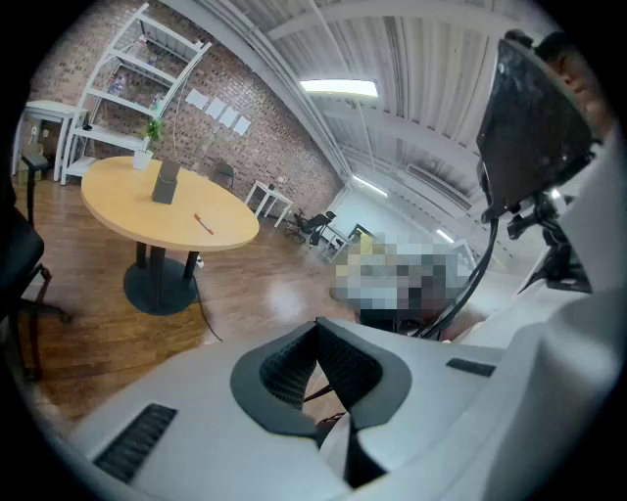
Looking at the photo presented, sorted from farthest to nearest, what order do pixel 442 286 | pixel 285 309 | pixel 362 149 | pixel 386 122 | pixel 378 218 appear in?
pixel 378 218, pixel 362 149, pixel 386 122, pixel 285 309, pixel 442 286

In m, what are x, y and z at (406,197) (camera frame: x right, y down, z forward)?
(2.635, -1.530, 3.690)

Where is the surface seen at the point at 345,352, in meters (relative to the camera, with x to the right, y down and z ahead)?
(0.018, 0.059, 0.074)

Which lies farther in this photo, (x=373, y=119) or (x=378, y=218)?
(x=378, y=218)

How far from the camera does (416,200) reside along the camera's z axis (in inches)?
132.99

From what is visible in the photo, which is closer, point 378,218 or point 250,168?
point 250,168

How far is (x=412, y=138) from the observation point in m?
1.58

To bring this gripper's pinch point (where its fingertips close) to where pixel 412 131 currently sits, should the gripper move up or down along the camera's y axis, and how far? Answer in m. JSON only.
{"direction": "up", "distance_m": 1.703}

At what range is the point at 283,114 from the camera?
7.148 feet

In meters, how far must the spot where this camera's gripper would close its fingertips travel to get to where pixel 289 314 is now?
1.40

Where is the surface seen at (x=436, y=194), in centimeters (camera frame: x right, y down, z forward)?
(231.3, -106.7, 221.9)

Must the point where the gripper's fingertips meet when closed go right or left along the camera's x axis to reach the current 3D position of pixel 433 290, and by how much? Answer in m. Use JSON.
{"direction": "right", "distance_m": 0.132}

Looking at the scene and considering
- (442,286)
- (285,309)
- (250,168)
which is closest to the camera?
(442,286)

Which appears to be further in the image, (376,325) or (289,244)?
(289,244)

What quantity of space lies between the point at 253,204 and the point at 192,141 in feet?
5.66

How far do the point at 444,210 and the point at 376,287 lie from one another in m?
3.79

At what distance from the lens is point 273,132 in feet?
7.64

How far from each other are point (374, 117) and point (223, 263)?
2.84m

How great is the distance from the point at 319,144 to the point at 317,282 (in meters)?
3.23

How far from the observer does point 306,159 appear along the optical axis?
10.904 ft

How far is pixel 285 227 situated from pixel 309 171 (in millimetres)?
1644

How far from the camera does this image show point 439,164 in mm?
1830

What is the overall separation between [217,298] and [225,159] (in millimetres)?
2344

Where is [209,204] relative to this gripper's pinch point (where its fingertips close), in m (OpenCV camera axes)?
(-0.545, -0.294, 0.540)

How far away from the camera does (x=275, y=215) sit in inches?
149.92

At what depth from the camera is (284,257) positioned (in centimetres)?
235.2

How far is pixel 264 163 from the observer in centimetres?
266.2
